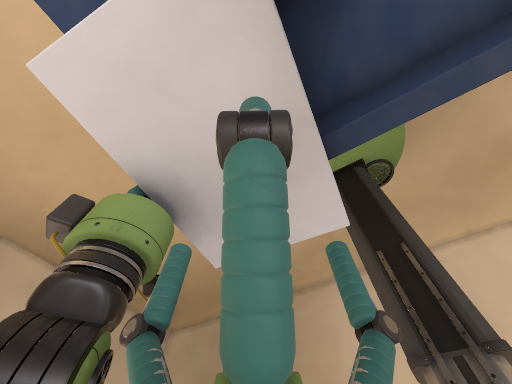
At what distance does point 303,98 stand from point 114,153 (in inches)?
7.16

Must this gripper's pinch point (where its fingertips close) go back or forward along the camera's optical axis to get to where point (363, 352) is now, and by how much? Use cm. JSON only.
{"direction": "back", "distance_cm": 3.9}

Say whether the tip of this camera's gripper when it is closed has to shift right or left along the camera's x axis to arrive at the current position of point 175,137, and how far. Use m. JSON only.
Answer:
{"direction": "left", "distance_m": 0.075}

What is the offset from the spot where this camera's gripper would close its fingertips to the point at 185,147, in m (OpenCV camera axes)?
(-0.067, -0.054, 0.082)

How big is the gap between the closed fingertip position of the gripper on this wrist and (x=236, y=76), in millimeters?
115

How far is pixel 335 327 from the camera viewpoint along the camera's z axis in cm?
147.0

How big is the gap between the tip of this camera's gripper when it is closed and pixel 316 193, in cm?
13.0

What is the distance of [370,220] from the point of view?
664mm

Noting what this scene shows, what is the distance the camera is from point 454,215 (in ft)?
4.44

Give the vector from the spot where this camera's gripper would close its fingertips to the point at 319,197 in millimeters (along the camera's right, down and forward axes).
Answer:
(68, -7, 115)

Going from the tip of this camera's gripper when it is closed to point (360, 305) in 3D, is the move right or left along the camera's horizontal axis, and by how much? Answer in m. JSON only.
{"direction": "right", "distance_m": 0.050}

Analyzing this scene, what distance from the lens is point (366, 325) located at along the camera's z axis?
10.8 centimetres

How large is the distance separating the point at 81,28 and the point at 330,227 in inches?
11.36

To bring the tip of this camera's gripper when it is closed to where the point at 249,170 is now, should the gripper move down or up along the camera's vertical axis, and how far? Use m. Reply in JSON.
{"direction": "up", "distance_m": 0.017}

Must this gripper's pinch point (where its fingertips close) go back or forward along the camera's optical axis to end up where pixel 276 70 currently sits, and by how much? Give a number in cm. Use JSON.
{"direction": "forward", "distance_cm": 4.5}

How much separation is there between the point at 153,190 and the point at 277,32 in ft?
0.61

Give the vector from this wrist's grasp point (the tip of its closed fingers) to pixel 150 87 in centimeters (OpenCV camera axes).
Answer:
(-8.6, -9.7, 5.2)

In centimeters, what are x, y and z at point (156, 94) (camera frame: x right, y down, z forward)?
(-8.2, -8.0, 18.7)

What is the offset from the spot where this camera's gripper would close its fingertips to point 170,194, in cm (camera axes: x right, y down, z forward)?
(-9.3, -1.0, 11.3)

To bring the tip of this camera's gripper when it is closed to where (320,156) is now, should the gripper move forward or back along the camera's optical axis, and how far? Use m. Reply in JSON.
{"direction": "forward", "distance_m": 0.087}
